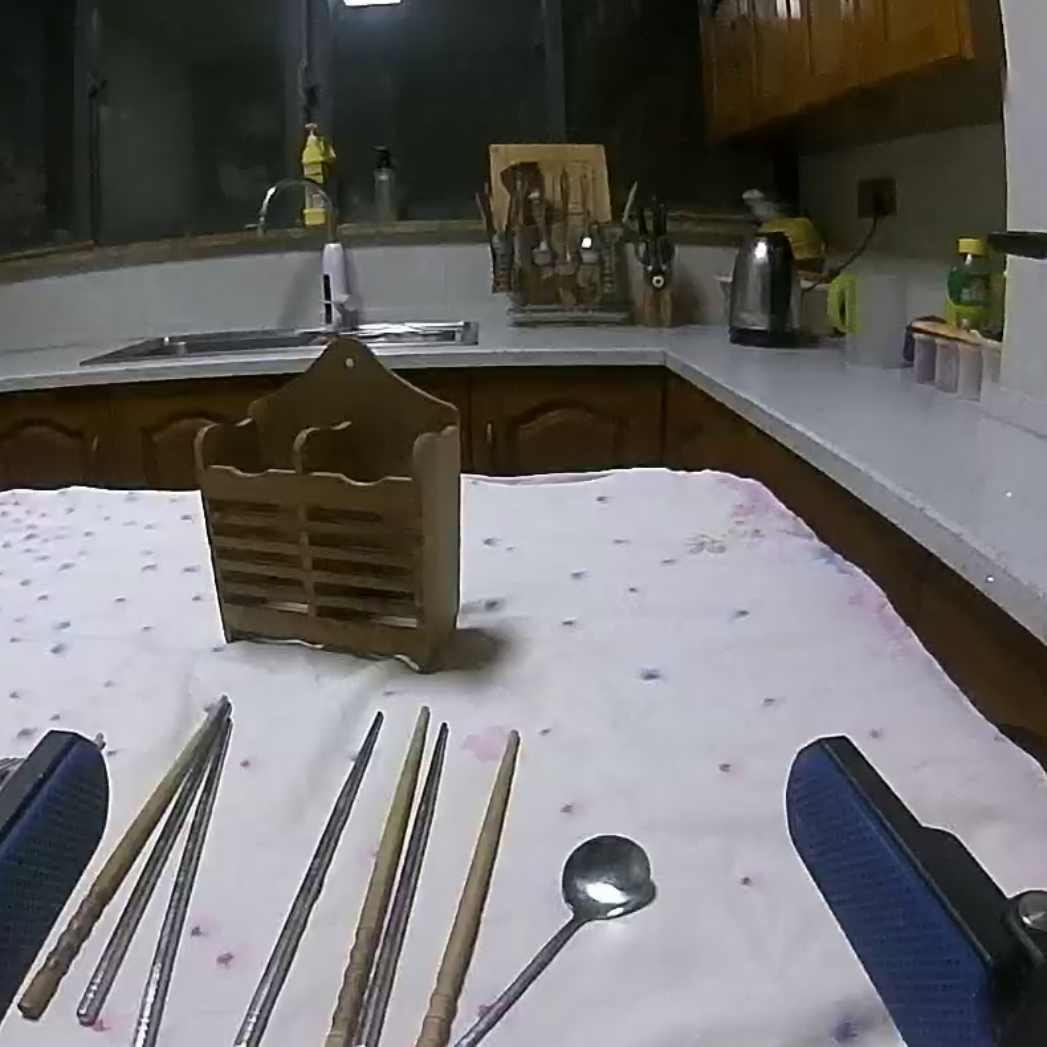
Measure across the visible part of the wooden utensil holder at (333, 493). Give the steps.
Real size ≈ 18.9 cm
Edge pixels: (328, 345), (328, 646)
Size in pixels = 646 − 345 = 301 px
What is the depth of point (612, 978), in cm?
25.0
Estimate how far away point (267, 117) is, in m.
2.015
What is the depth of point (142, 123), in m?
2.030
